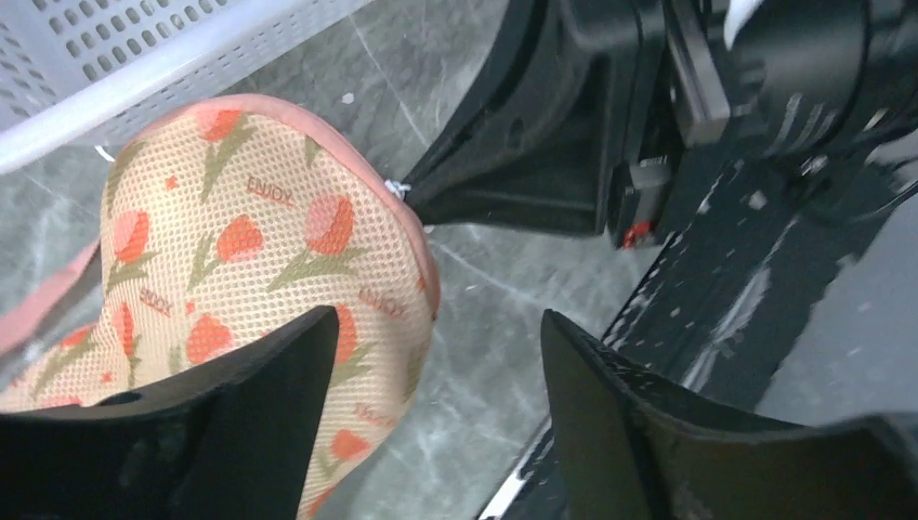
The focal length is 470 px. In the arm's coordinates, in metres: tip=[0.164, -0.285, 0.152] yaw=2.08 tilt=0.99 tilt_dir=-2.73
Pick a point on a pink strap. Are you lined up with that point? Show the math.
Pink strap: at (46, 298)
Where the gripper would land, going straight down: (429, 315)
Offset right in the picture ~ -0.208 m
Offset up in the picture ~ 0.005 m
Picture right, in the arm's axes = (cos(yaw), sin(yaw)) = (cos(2.08), sin(2.08)) = (-0.487, 0.873)
Picture up, in the arm's axes = (-sin(yaw), cos(yaw)) = (-0.873, -0.487)
Move = offset right * picture right + offset up * picture up = -0.208 * (-0.487, 0.873) + 0.005 * (-0.873, -0.487) = (0.097, -0.184) m
New position = tip + move = (0.164, -0.285) + (0.097, -0.184) = (0.261, -0.469) m
Distance to move = sqrt(0.097**2 + (-0.184)**2) = 0.208 m
Lined up (within 0.02 m)? 0.208 >= 0.02, so no
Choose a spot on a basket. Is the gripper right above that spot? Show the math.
Basket: at (106, 60)
Where the gripper would land, going straight down: (429, 315)
Offset right in the picture ~ -0.184 m
Offset up in the picture ~ 0.145 m
Picture right, in the arm's axes = (cos(yaw), sin(yaw)) = (cos(2.08), sin(2.08)) = (-0.487, 0.873)
Picture up, in the arm's axes = (-sin(yaw), cos(yaw)) = (-0.873, -0.487)
Move = offset right * picture right + offset up * picture up = -0.184 * (-0.487, 0.873) + 0.145 * (-0.873, -0.487) = (-0.037, -0.231) m
New position = tip + move = (0.164, -0.285) + (-0.037, -0.231) = (0.127, -0.516) m
Distance to move = sqrt((-0.037)**2 + (-0.231)**2) = 0.234 m
Lined up (within 0.02 m)? 0.234 >= 0.02, so no
